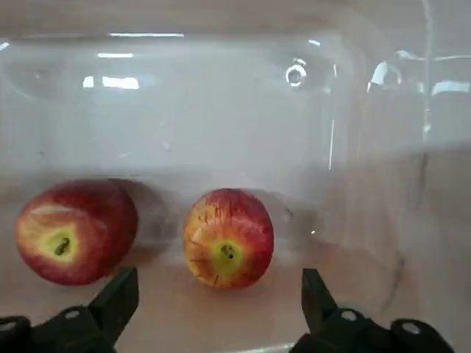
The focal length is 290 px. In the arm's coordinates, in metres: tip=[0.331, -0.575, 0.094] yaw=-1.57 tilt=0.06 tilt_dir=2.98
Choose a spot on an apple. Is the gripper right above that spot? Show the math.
Apple: pixel (227, 236)
Spot straight below the gripper: (225, 250)
Gap right in the picture ≈ 0.002 m
Gap up in the picture ≈ 0.010 m
Picture right, in the arm's axes = (cos(yaw), sin(yaw)) = (cos(-1.57), sin(-1.57)) = (0.001, -1.000)
Picture up, in the arm's axes = (-sin(yaw), cos(yaw)) = (1.000, 0.001)
Move = gap right × picture right + gap up × picture up = 0.002 × (0.001, -1.000) + 0.010 × (1.000, 0.001) = (0.010, -0.002) m
New position = tip + move = (0.331, -0.575) + (0.010, -0.002) = (0.341, -0.577) m
Length of the move = √(0.010² + (-0.002)²) = 0.010 m
Lined up (within 0.02 m)? 0.010 < 0.02, so yes
